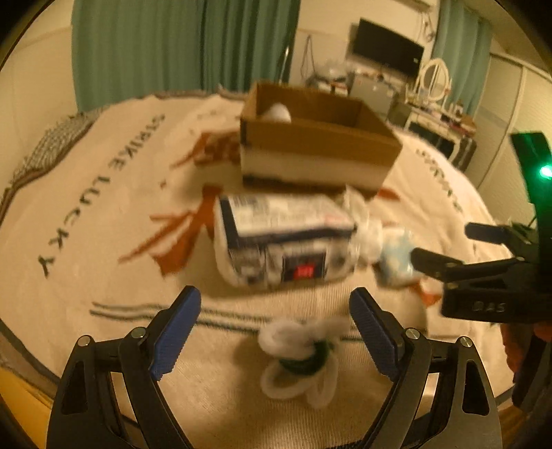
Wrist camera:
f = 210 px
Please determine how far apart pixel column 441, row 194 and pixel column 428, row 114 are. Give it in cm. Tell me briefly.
The estimated distance from pixel column 428, row 114 to pixel column 441, row 194 is 180.0cm.
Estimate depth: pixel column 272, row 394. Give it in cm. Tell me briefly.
The camera sees pixel column 272, row 394 at a depth of 12.3cm.
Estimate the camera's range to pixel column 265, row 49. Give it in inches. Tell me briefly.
The camera is separated from pixel column 265, row 49 by 59.4in.
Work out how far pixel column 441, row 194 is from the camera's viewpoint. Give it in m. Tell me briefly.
The distance from the camera to pixel column 441, row 194 is 0.333m.
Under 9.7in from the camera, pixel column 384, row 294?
Yes.
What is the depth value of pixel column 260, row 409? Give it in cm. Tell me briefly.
Pixel column 260, row 409 appears at a camera distance of 11.8cm.
